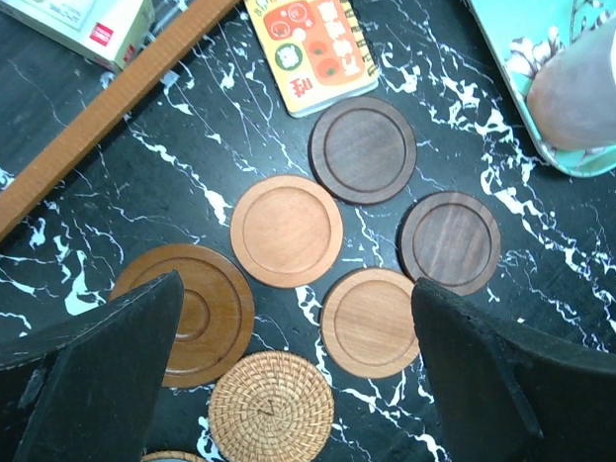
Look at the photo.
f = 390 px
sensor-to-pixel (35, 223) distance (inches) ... 11.3
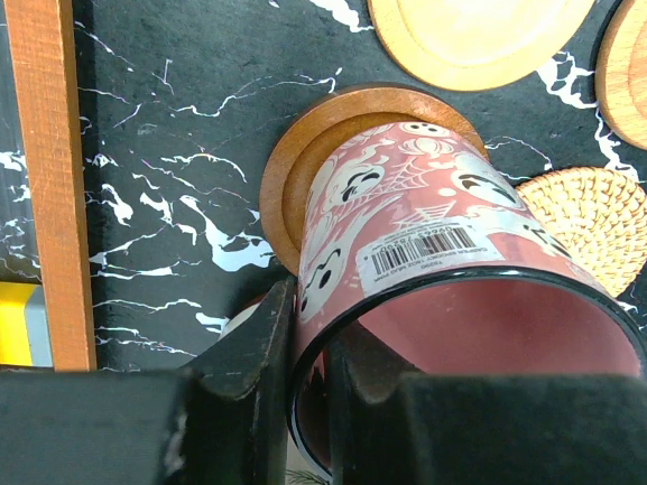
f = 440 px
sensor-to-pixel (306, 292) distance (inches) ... 4.6
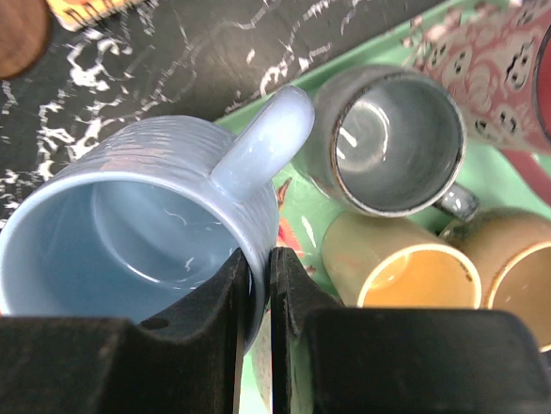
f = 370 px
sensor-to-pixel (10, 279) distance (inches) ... 4.9
